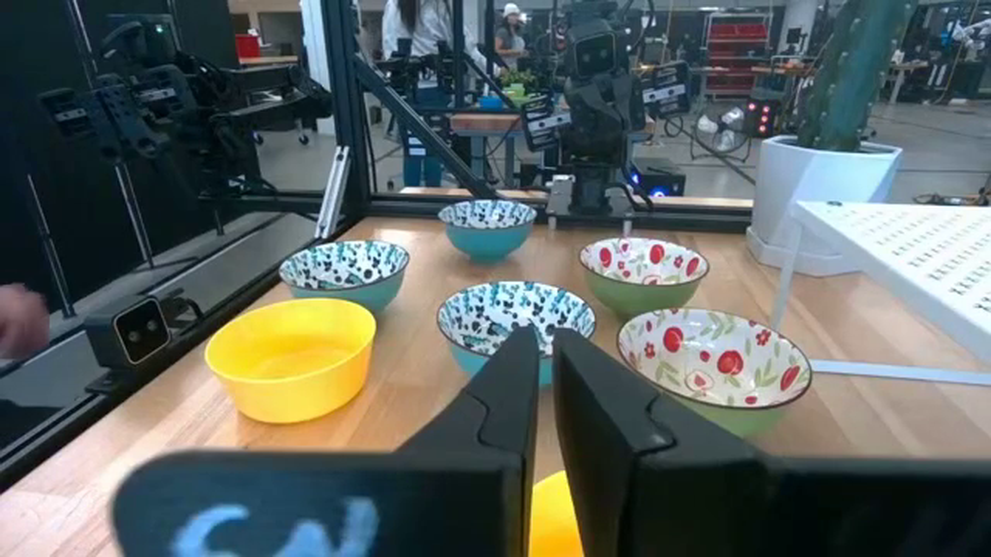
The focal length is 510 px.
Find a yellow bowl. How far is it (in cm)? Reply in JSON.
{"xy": [287, 355], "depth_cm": 43.8}
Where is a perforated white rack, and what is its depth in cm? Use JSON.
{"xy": [917, 246], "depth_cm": 28.4}
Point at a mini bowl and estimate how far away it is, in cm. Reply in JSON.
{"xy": [717, 361], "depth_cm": 39.9}
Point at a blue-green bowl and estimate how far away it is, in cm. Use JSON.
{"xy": [352, 271], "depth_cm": 56.1}
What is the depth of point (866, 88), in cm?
56.1
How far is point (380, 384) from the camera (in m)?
0.418
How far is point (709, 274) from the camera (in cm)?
61.7
